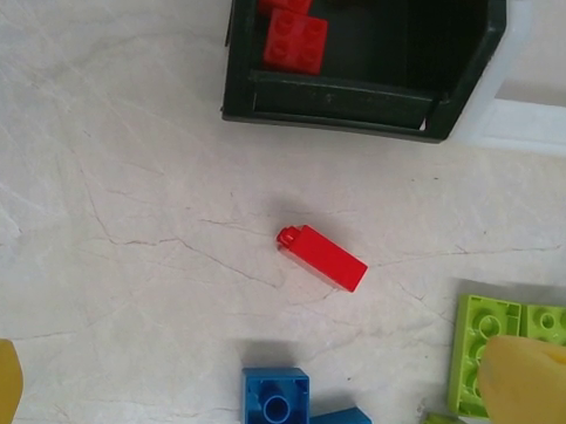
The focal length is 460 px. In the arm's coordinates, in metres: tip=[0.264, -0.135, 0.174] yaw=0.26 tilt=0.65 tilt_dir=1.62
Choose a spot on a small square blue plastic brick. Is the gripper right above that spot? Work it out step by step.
Small square blue plastic brick: at (277, 392)
Going straight down, the gripper lands at: (201, 306)
Offset right in the picture: about 0.036 m
Offset up in the picture: about -0.041 m
Picture right, in the arm's axes = (cos(yaw), sin(yaw)) = (cos(0.26), sin(0.26)) = (0.966, 0.257)
Picture up, in the arm's axes = (-sin(yaw), cos(yaw)) = (-0.257, 0.966)
Move = offset right * picture right + offset up * picture up = 0.036 * (0.966, 0.257) + (-0.041) * (-0.257, 0.966) = (0.045, -0.030) m
Goal = tip + move = (0.264, -0.135) + (0.045, -0.030) = (0.309, -0.165) m
Distance to move = sqrt(0.045^2 + (-0.030)^2) = 0.054 m
Lined up (within 0.02 m)? 0.054 >= 0.02, so no
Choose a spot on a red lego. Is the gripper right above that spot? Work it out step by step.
Red lego: at (305, 243)
Going straight down, the gripper lands at: (201, 306)
Offset right in the picture: about 0.049 m
Offset up in the picture: about 0.032 m
Picture right, in the arm's axes = (cos(yaw), sin(yaw)) = (cos(0.26), sin(0.26)) = (0.966, 0.257)
Picture up, in the arm's axes = (-sin(yaw), cos(yaw)) = (-0.257, 0.966)
Move = offset right * picture right + offset up * picture up = 0.049 * (0.966, 0.257) + 0.032 * (-0.257, 0.966) = (0.039, 0.044) m
Goal = tip + move = (0.264, -0.135) + (0.039, 0.044) = (0.303, -0.091) m
Distance to move = sqrt(0.039^2 + 0.044^2) = 0.059 m
Lined up (within 0.02 m)? 0.059 >= 0.02, so no
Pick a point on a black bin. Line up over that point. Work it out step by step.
Black bin: at (414, 38)
Going straight down, the gripper lands at: (201, 306)
Offset right in the picture: about 0.123 m
Offset up in the picture: about 0.154 m
Picture right, in the arm's axes = (cos(yaw), sin(yaw)) = (cos(0.26), sin(0.26)) = (0.966, 0.257)
Picture up, in the arm's axes = (-sin(yaw), cos(yaw)) = (-0.257, 0.966)
Move = offset right * picture right + offset up * picture up = 0.123 * (0.966, 0.257) + 0.154 * (-0.257, 0.966) = (0.079, 0.180) m
Goal = tip + move = (0.264, -0.135) + (0.079, 0.180) = (0.343, 0.045) m
Distance to move = sqrt(0.079^2 + 0.180^2) = 0.197 m
Lined up before moving (within 0.02 m)? 0.197 >= 0.02, so no
